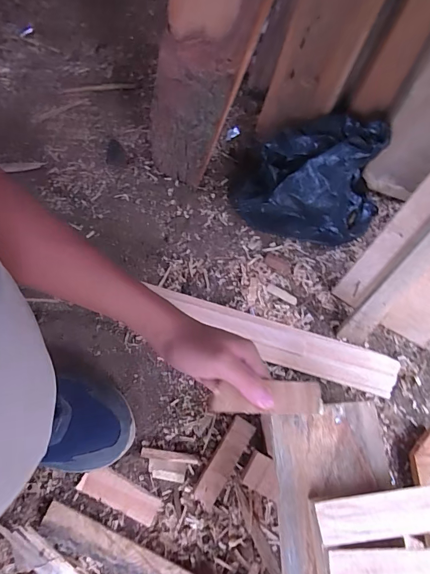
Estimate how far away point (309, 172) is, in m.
0.51
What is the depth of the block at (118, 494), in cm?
46.4
